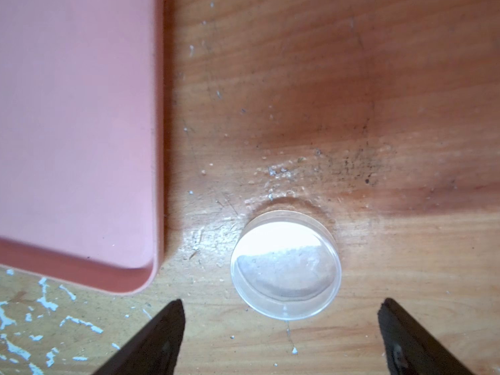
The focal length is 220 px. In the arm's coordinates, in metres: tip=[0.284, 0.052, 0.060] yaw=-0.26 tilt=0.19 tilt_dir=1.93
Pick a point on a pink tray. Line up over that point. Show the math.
Pink tray: at (66, 52)
Going straight down, the gripper lands at: (291, 251)
Offset right in the image ≈ -0.114 m
Offset up in the image ≈ 0.101 m
Image right, in the arm's axes = (cos(yaw), sin(yaw)) = (cos(-0.26), sin(-0.26)) = (0.966, -0.257)
Image up, in the arm's axes = (-sin(yaw), cos(yaw)) = (0.257, 0.966)
Move = offset right × image right + offset up × image up = -0.114 × (0.966, -0.257) + 0.101 × (0.257, 0.966) = (-0.084, 0.127) m
New position = tip + move = (0.284, 0.052) + (-0.084, 0.127) = (0.200, 0.179) m
Distance to move = √((-0.084)² + 0.127²) = 0.152 m
Already lined up (within 0.02 m)? 0.152 ≥ 0.02, so no
